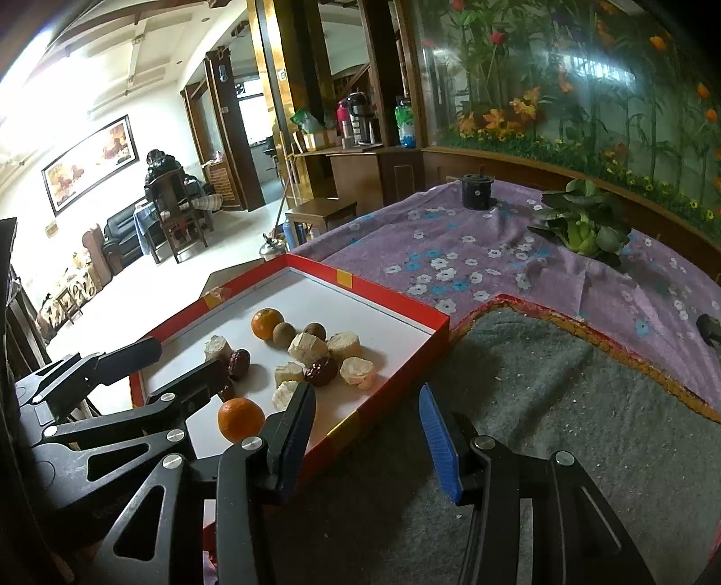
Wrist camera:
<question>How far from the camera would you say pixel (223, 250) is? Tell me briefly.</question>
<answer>About 2478 mm from the camera.</answer>
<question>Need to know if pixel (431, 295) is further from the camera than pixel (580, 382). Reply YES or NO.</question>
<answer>YES</answer>
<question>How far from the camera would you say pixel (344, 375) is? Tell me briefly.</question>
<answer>Pixel (344, 375) sits about 207 mm away.</answer>
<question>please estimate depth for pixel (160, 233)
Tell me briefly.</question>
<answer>Approximately 2672 mm.</answer>
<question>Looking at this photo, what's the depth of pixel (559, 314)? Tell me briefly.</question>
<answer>It's about 236 mm away.</answer>
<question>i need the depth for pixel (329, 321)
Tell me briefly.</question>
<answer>Looks like 282 mm.</answer>
